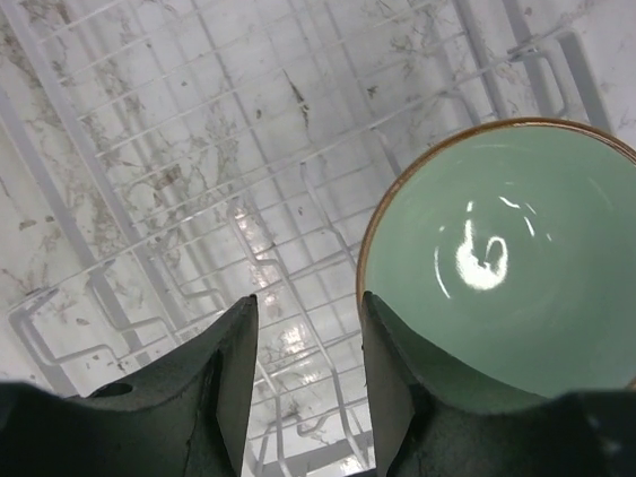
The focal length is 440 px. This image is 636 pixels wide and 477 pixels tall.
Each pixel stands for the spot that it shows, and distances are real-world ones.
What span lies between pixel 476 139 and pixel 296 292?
0.741 feet

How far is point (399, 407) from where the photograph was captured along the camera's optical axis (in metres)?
0.082

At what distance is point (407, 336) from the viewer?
10.3cm

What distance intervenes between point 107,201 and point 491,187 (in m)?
0.292

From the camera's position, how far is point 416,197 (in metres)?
0.173

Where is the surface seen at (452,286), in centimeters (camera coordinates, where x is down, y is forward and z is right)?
(2.1, 19.5, 5.9)

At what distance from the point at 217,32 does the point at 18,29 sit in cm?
15.0

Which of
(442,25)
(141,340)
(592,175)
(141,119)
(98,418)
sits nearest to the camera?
(98,418)

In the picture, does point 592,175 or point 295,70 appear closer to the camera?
point 592,175

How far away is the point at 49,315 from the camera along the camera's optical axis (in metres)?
0.372

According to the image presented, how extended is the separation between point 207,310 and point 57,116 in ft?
0.623

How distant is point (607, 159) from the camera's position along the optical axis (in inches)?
6.23

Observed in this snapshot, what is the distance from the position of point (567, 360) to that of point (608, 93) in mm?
229

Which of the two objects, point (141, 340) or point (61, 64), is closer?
point (61, 64)

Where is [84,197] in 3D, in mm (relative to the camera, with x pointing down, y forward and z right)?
(-33, 350, -186)

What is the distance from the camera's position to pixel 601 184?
0.166m

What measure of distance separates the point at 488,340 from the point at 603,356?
0.144 ft

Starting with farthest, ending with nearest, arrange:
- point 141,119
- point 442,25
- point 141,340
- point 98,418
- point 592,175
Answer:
1. point 141,340
2. point 141,119
3. point 442,25
4. point 592,175
5. point 98,418

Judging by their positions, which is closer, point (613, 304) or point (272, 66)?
point (613, 304)

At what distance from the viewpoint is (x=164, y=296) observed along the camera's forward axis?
36.4cm

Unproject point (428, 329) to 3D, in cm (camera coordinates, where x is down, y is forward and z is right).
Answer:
(4.0, 19.4, 4.8)

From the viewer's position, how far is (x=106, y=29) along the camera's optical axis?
1.064ft

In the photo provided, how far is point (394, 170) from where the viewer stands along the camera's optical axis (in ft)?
1.101
